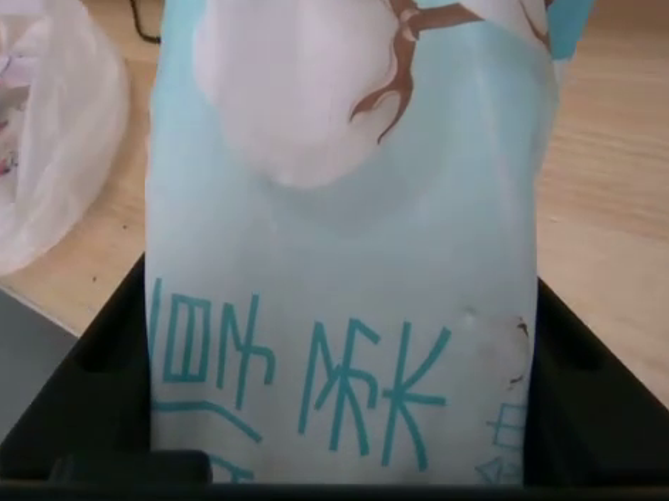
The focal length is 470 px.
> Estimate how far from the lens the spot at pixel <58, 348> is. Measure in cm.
About 138 cm.
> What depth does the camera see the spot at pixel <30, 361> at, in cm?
About 140 cm.
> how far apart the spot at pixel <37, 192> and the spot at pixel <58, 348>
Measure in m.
About 1.23 m.
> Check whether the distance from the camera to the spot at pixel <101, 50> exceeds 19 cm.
Yes.
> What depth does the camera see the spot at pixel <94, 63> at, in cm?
About 43 cm.
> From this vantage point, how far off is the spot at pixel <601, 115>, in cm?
About 35 cm.
